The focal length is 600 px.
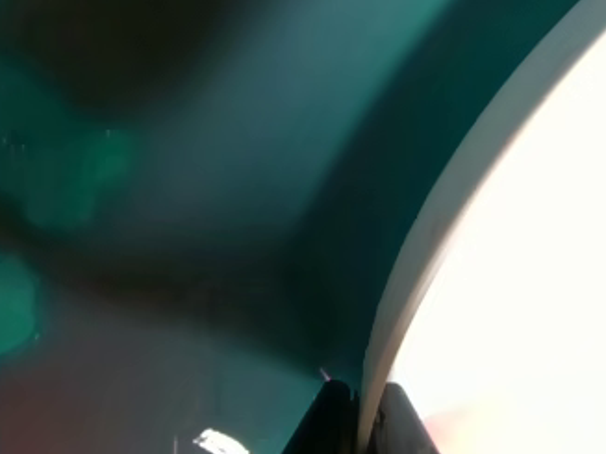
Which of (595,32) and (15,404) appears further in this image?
(15,404)

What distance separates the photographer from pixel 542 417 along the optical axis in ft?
0.368

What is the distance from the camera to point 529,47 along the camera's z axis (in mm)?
79

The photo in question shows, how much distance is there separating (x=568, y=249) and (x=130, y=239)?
6.7cm

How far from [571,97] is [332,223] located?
0.127 feet

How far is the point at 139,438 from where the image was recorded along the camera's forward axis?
0.348 ft

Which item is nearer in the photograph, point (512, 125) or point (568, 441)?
point (512, 125)

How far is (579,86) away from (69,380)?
8.8 centimetres

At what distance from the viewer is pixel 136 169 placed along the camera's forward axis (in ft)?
0.262

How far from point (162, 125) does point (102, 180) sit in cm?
1.1

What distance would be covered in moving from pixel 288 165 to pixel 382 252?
0.021 metres

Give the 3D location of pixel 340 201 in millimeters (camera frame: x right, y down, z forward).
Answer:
(5, -4, 87)

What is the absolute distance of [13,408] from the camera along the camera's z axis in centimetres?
9.8

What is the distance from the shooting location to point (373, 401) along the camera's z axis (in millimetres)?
92

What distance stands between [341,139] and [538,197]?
0.032 metres

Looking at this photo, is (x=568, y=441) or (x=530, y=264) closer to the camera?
(x=530, y=264)

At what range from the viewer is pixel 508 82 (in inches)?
3.19

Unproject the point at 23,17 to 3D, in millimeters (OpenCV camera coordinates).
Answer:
(-31, -23, 68)

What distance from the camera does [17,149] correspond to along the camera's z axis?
0.076 metres

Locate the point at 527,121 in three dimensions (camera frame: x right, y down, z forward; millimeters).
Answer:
(31, -15, 81)

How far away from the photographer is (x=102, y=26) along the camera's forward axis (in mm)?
69
